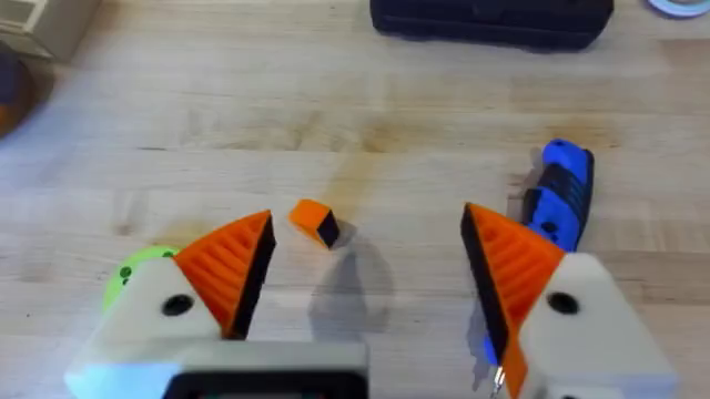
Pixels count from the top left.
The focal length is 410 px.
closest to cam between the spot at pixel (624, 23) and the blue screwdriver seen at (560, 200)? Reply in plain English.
When the spot at pixel (624, 23) and the blue screwdriver seen at (560, 200) are compared by distance to the camera, the closer is the blue screwdriver seen at (560, 200).
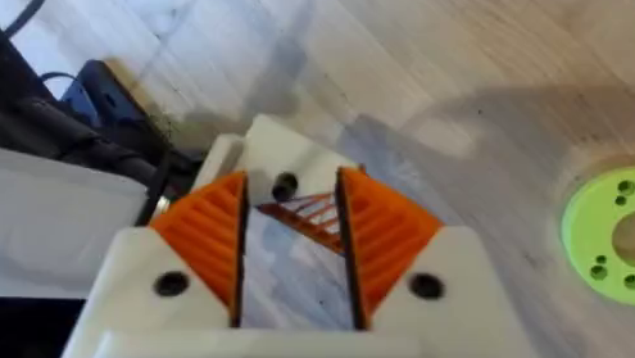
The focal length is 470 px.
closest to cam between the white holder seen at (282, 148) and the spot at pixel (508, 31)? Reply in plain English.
When the white holder seen at (282, 148) and the spot at pixel (508, 31) are compared by distance to the camera, the closer is the white holder seen at (282, 148).
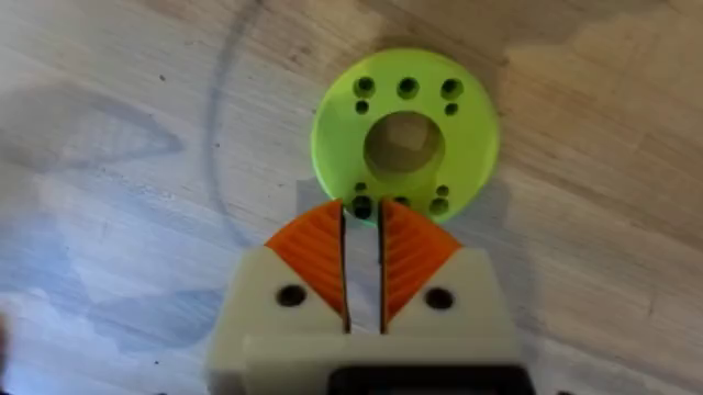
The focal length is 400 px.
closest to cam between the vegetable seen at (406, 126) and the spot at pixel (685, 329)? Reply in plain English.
When the vegetable seen at (406, 126) and the spot at pixel (685, 329) are compared by distance to the camera, the closer is the vegetable seen at (406, 126).
